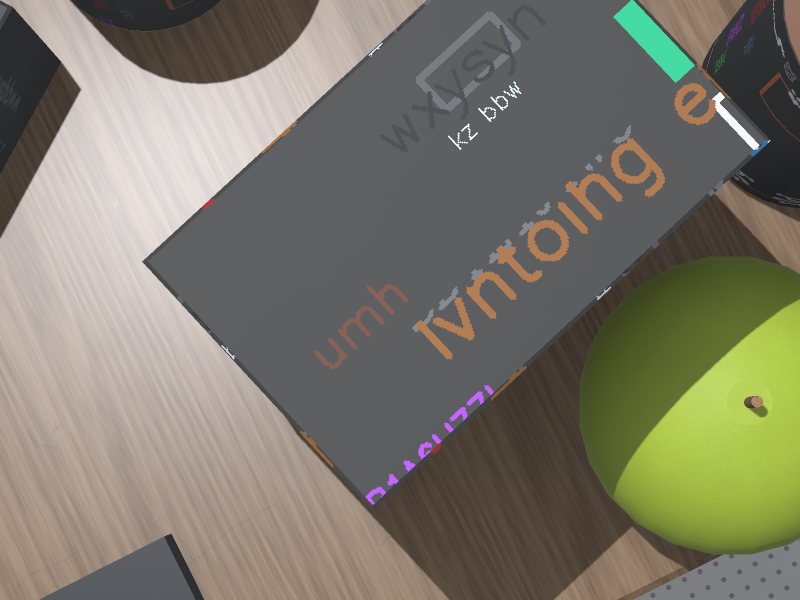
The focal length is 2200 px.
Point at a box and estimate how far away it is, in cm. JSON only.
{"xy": [451, 218], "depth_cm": 39.2}
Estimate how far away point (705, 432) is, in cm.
48.3
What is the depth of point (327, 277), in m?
0.391
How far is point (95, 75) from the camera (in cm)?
55.2
